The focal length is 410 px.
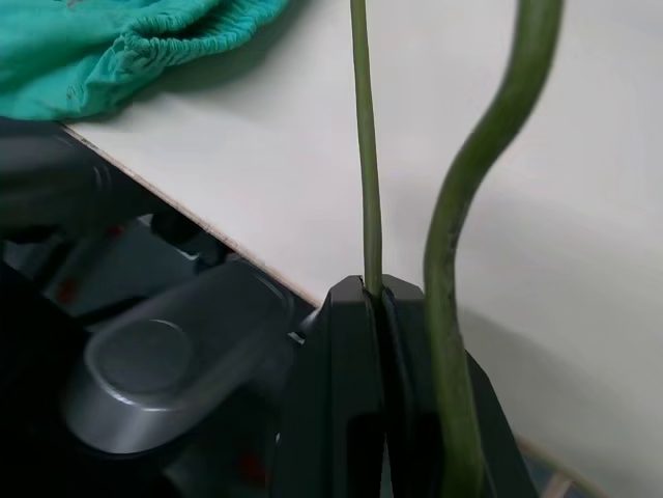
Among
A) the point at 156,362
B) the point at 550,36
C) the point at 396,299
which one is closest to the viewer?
the point at 550,36

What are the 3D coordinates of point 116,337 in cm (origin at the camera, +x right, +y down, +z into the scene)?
(-14.2, 5.9, 27.1)

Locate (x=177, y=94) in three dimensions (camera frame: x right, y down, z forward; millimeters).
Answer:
(-62, -64, 168)

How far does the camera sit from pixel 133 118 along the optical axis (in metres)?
0.174

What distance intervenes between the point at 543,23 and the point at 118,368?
0.935 ft

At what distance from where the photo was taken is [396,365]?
0.219ft

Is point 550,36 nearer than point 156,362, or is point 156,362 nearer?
point 550,36

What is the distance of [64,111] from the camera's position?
175mm

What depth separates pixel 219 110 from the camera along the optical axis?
16.2 cm

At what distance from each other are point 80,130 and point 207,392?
7.21 inches

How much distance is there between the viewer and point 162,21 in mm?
153

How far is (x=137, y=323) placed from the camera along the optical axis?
28.2cm

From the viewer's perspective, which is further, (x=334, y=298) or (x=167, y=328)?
(x=167, y=328)

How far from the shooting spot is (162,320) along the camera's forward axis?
0.289m

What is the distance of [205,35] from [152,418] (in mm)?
223

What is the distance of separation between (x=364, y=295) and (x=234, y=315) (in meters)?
0.254

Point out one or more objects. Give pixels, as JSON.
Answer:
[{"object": "thin wire", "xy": [363, 156]}]

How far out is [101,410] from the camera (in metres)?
0.251
